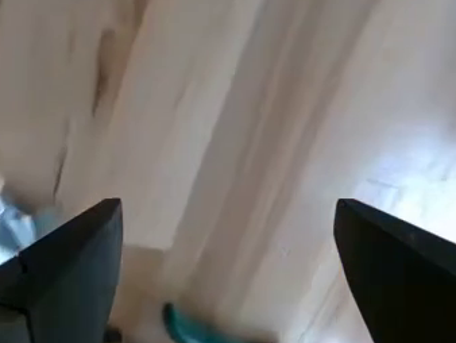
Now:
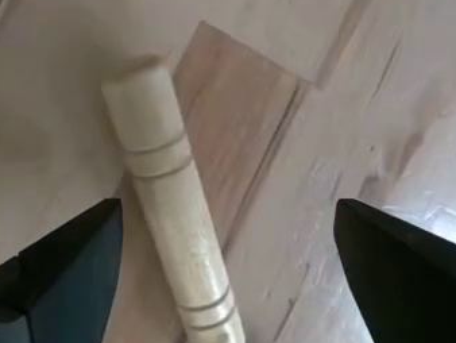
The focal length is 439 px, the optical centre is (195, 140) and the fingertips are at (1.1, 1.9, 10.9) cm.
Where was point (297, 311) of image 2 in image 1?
[69, 166]
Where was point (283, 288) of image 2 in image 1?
[47, 145]
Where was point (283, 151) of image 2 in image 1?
[3, 15]
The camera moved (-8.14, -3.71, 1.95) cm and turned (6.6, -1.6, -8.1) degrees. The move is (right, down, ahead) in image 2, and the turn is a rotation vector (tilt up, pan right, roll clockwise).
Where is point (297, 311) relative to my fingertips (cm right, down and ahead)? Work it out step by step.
In image 1: (69, 166)
Lens distortion: small
With the camera's turn undone = (69, 166) rotated by (-6.6, 1.6, 8.1) degrees = (75, 199)
Shift in x = 75 − 297 = -222 px
Pixels from centre = 75 − 195 = -120 px
Depth = (focal length × move right − pixels from centre × move ahead) ÷ shift = (439 × (-8.14) − (-120) × 1.95) ÷ (-222) = (-3573.46 − (-234)) ÷ (-222) = -3339.46 ÷ (-222) = 15.0 cm
Right of the camera = (x − centre x) × depth ÷ focal length = (297 − 195) × 15.0 ÷ 439 = 3.5 cm
Down from the camera = (y − centre y) × depth ÷ focal length = (311 − 140) × 15.0 ÷ 439 = 5.8 cm
From the fingertips = (right, down, depth) − fingertips = (3.5, 5.8, 15.0) − (1.1, 1.9, 10.9) = (2.4, 3.9, 4.1) cm
Would closing now pinch that exact spot? no
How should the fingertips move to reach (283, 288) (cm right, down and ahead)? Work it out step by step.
In image 1: (47, 145)
Lens distortion: small
With the camera's turn undone = (47, 145) rotated by (-6.6, 1.6, 8.1) degrees = (57, 175)
Shift in x = 57 − 283 = -226 px
Pixels from centre = 57 − 195 = -138 px
Depth = (focal length × move right − pixels from centre × move ahead) ÷ shift = (439 × (-8.14) − (-138) × 1.95) ÷ (-226) = (-3573.46 − (-269.1)) ÷ (-226) = -3304.36 ÷ (-226) = 14.6 cm
Right of the camera = (x − centre x) × depth ÷ focal length = (283 − 195) × 14.6 ÷ 439 = 2.9 cm
Down from the camera = (y − centre y) × depth ÷ focal length = (288 − 140) × 14.6 ÷ 439 = 4.9 cm
From the fingertips = (right, down, depth) − fingertips = (2.9, 4.9, 14.6) − (1.1, 1.9, 10.9) = (1.8, 3.0, 3.7) cm
Would closing now pinch that exact spot? no
